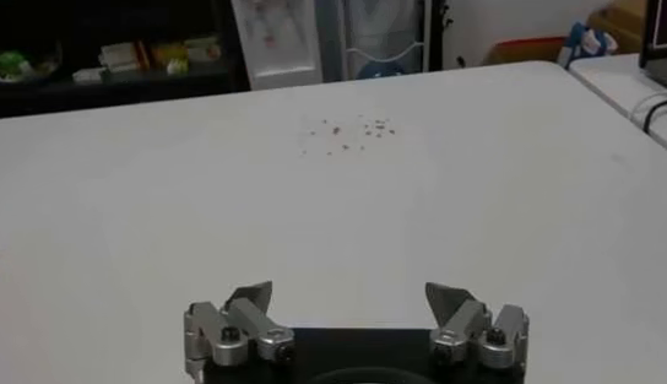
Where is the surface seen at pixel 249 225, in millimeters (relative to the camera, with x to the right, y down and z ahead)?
(-80, 32, 382)

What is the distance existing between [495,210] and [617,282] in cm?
10.7

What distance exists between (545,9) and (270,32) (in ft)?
4.24

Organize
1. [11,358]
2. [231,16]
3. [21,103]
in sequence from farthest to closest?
[21,103] > [231,16] > [11,358]

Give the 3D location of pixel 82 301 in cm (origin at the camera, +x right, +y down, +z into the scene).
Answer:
(-20.7, 9.0, 32.7)

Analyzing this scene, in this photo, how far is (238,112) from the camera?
0.58 m

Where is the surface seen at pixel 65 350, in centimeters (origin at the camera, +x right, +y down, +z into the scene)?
(-19.8, 11.7, 29.1)

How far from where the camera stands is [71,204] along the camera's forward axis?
1.434 feet

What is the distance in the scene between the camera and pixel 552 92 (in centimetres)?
53.1

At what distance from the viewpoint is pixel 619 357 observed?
0.25 m

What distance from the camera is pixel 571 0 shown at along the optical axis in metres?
1.85

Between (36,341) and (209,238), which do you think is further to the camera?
(209,238)

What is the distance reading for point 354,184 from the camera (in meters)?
0.42

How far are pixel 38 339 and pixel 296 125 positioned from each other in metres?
0.35

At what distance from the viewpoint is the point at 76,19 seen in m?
1.79

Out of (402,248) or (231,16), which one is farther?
(231,16)

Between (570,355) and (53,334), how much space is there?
36.9cm

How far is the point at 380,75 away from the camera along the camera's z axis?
175.8 centimetres

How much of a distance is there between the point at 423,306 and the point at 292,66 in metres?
1.47

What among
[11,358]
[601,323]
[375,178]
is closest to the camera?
[601,323]

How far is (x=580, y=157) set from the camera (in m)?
0.41

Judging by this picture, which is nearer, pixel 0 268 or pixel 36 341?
pixel 36 341

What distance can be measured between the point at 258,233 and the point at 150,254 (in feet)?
0.33
